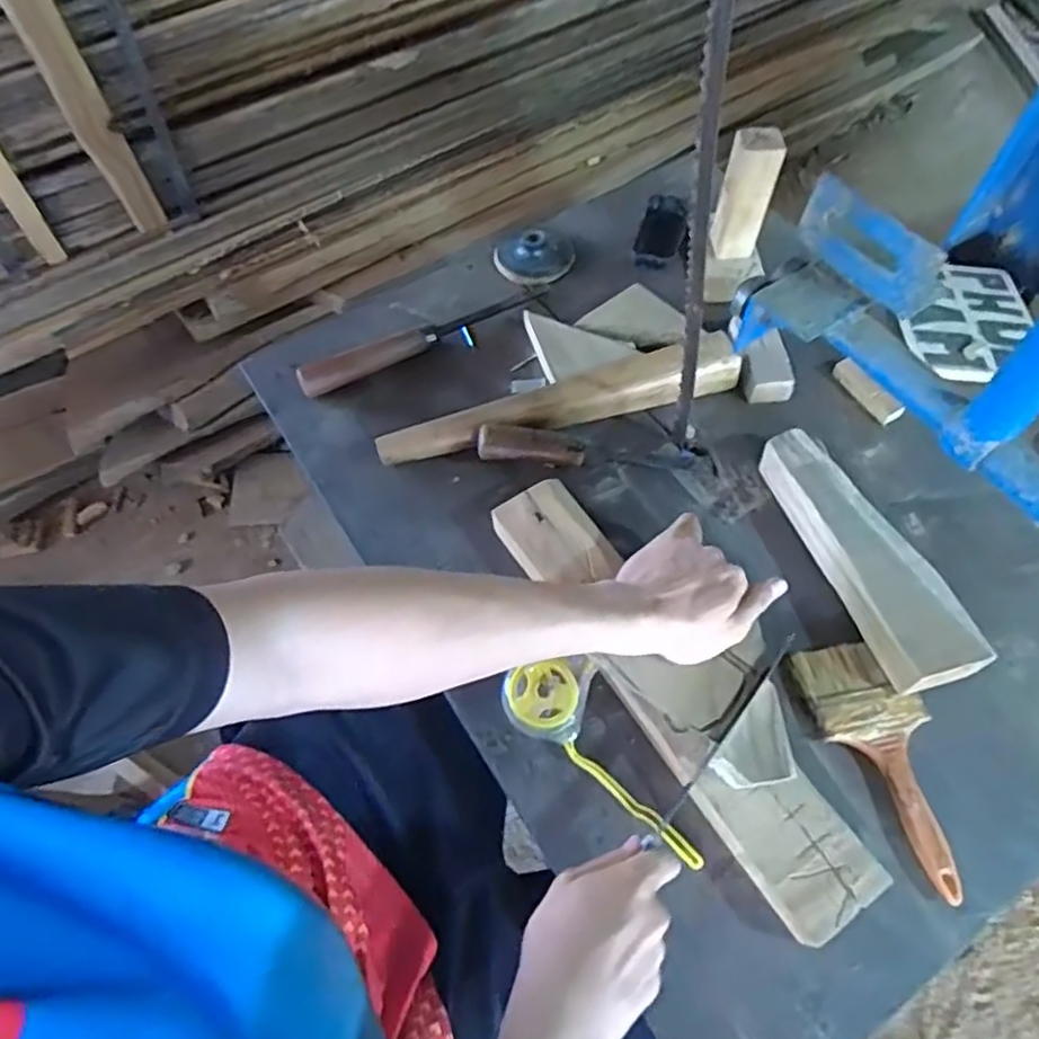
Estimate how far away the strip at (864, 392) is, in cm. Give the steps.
Opposite edges: (835, 365), (897, 419)
Real size parallel to the image plane ≈ 8.3 cm
Size in the image = √((897 - 835)² + (419 - 365)²) = 82 px
Focal length ≈ 710 px
Depth = focal length · real size / size in the image = 710 · 8.3 / 82 = 71.9 cm
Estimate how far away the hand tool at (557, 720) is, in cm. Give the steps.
Opposite edges: (578, 662), (696, 871)
Real size parallel to the image plane ≈ 18.5 cm
Size in the image = √((696 - 578)² + (871 - 662)²) = 240 px
Depth = focal length · real size / size in the image = 710 · 18.5 / 240 = 54.7 cm
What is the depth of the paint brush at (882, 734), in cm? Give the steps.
Opposite edges: (782, 666), (964, 899)
Real size parallel to the image plane ≈ 22.6 cm
Size in the image = √((964 - 782)² + (899 - 666)²) = 296 px
Depth = focal length · real size / size in the image = 710 · 22.6 / 296 = 54.2 cm
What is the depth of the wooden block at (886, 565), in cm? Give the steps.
Opposite edges: (780, 433), (954, 682)
Real size parallel to the image plane ≈ 26.3 cm
Size in the image = √((954 - 780)² + (682 - 433)²) = 304 px
Depth = focal length · real size / size in the image = 710 · 26.3 / 304 = 61.4 cm
